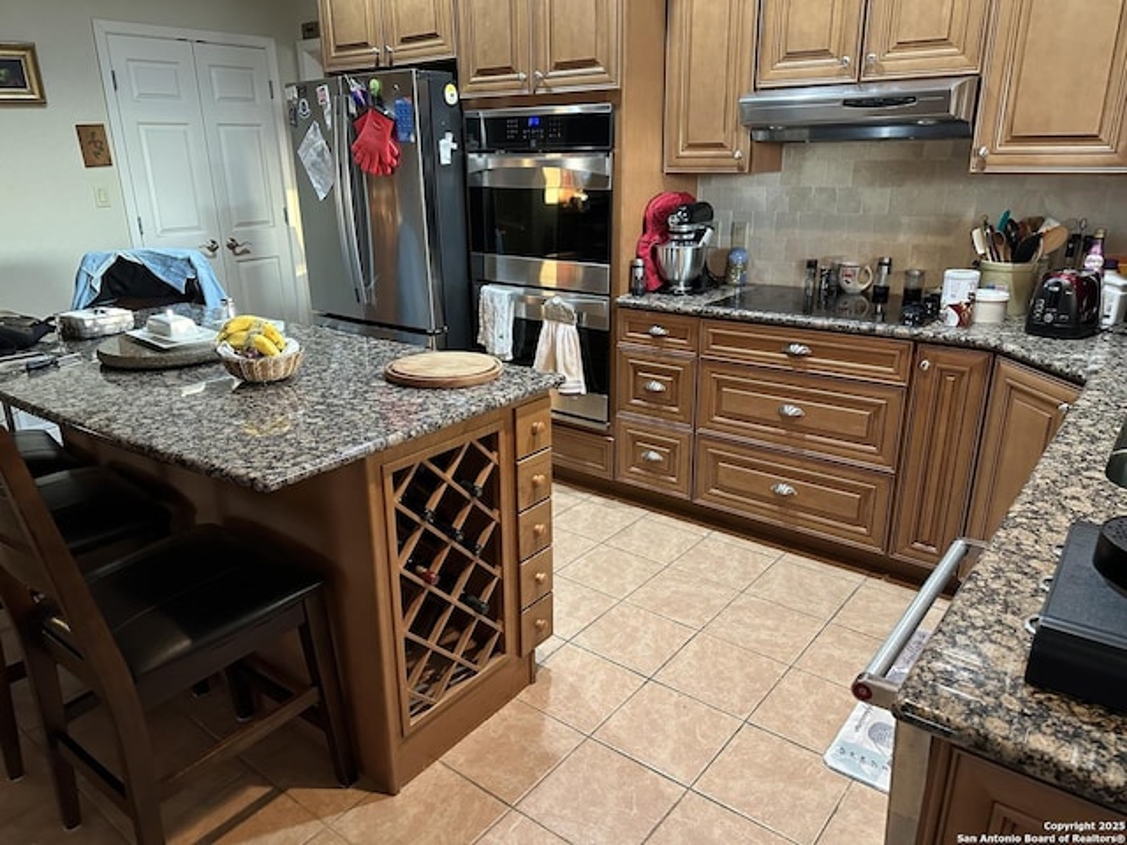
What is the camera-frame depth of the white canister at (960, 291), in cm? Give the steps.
Opposite edges: (957, 268), (957, 304)
True size across the view ≈ 11.7 cm
Apparent size = 304 - 268 = 36 px
Focal length ≈ 790 px
Depth = focal length * true size / apparent size = 790 * 11.7 / 36 = 256.8 cm
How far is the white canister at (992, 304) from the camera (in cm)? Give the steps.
Opposite edges: (990, 287), (990, 325)
True size across the view ≈ 12.2 cm
Apparent size = 325 - 287 = 38 px
Depth = focal length * true size / apparent size = 790 * 12.2 / 38 = 253.6 cm
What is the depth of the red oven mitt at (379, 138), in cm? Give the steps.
Opposite edges: (375, 108), (375, 176)
True size across the view ≈ 29.3 cm
Apparent size = 176 - 108 = 68 px
Depth = focal length * true size / apparent size = 790 * 29.3 / 68 = 340.4 cm
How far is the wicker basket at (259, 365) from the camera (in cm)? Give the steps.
Opposite edges: (220, 360), (302, 352)
True size across the view ≈ 19.5 cm
Apparent size = sqrt((302 - 220)^2 + (360 - 352)^2) = 82 px
Depth = focal length * true size / apparent size = 790 * 19.5 / 82 = 187.9 cm
